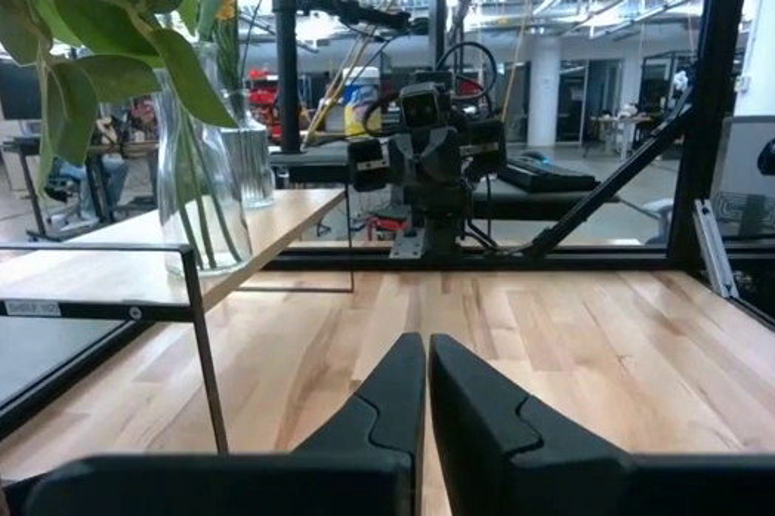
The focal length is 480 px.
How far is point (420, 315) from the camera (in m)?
0.570
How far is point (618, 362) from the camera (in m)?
0.447
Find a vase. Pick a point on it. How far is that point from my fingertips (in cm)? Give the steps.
Where the fingertips would meet: at (427, 354), depth ≈ 11.0 cm
Vase: at (198, 185), depth ≈ 30.5 cm
Forward = object depth − fingertip depth = 30.5 − 11.0 = 19.5 cm
Right of the fingertips ≈ -12.7 cm
Down from the fingertips ≈ -7.3 cm
Straight-line distance = √(forward² + right² + down²) = √(19.5² + (-12.7)² + (-7.3)²) = 24.4 cm
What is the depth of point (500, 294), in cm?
61.9
